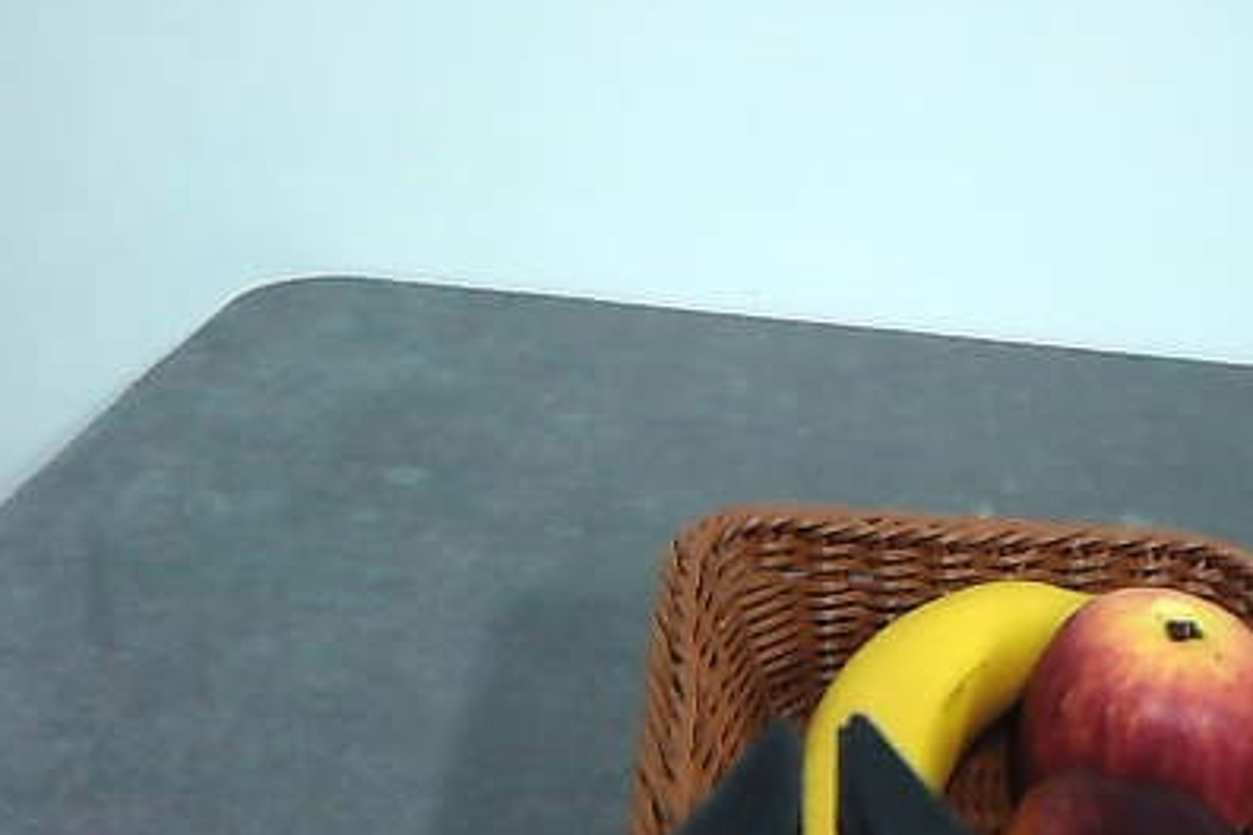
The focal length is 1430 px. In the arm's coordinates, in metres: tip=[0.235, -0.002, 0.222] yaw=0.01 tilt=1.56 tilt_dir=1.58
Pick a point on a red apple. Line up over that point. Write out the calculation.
Red apple: at (1153, 684)
Where the gripper would land: below the picture
Error right in the picture ≈ 0.093 m
Error up in the picture ≈ 0.212 m
Picture right, in the arm's axes = (cos(yaw), sin(yaw)) = (cos(0.01), sin(0.01)) = (1.000, 0.010)
Picture up, in the arm's axes = (-sin(yaw), cos(yaw)) = (-0.010, 1.000)
Move = error right × picture right + error up × picture up = 0.093 × (1.000, 0.010) + 0.212 × (-0.010, 1.000) = (0.091, 0.213) m
Goal = tip + move = (0.235, -0.002) + (0.091, 0.213) = (0.326, 0.211) m
Length of the move = √(0.091² + 0.213²) = 0.232 m
Lined up before the move (within 0.02 m)? 0.232 ≥ 0.02, so no
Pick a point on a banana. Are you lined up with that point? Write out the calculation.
Banana: at (941, 668)
Where the gripper would land: below the picture
Error right in the picture ≈ 0.043 m
Error up in the picture ≈ 0.239 m
Picture right, in the arm's axes = (cos(yaw), sin(yaw)) = (cos(0.01), sin(0.01)) = (1.000, 0.010)
Picture up, in the arm's axes = (-sin(yaw), cos(yaw)) = (-0.010, 1.000)
Move = error right × picture right + error up × picture up = 0.043 × (1.000, 0.010) + 0.239 × (-0.010, 1.000) = (0.041, 0.239) m
Goal = tip + move = (0.235, -0.002) + (0.041, 0.239) = (0.276, 0.237) m
Length of the move = √(0.041² + 0.239²) = 0.242 m
Lined up (within 0.02 m)? 0.242 ≥ 0.02, so no
